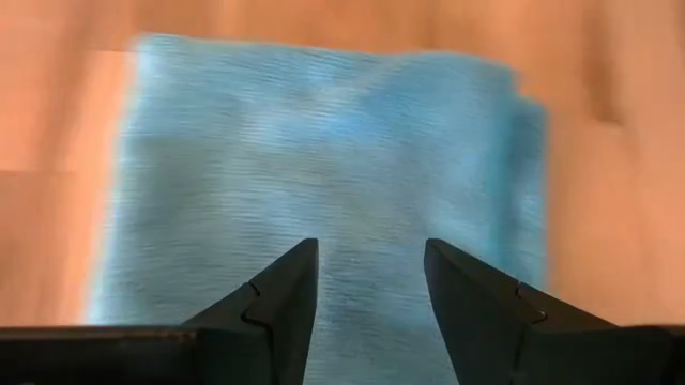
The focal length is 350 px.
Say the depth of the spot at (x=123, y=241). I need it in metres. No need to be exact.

It's roughly 0.12 m from the lens.

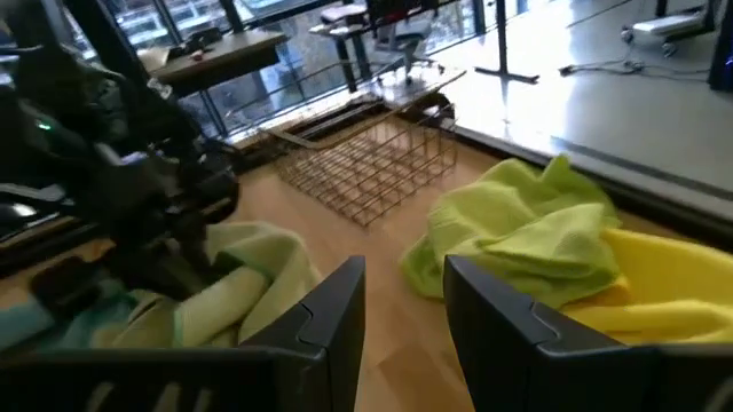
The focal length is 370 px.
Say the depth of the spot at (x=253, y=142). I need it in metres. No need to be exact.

It's roughly 0.69 m from the lens.

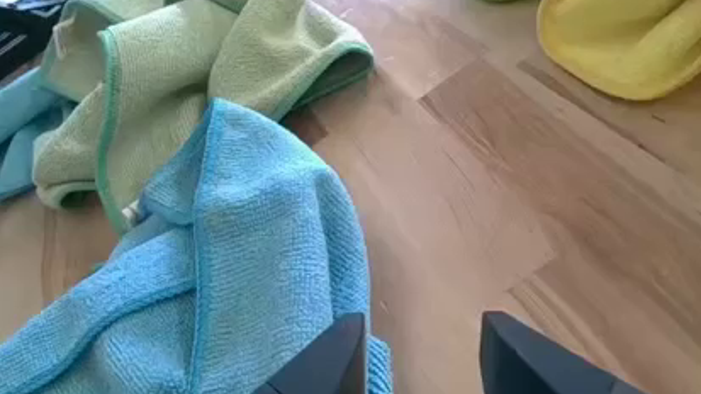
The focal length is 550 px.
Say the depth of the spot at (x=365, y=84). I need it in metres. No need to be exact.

It's roughly 0.30 m from the lens.

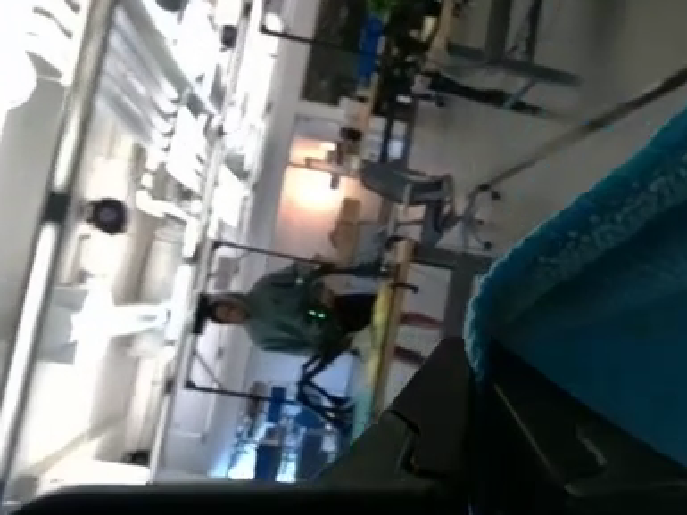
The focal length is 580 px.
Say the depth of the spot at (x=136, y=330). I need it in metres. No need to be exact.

It's roughly 4.59 m from the lens.

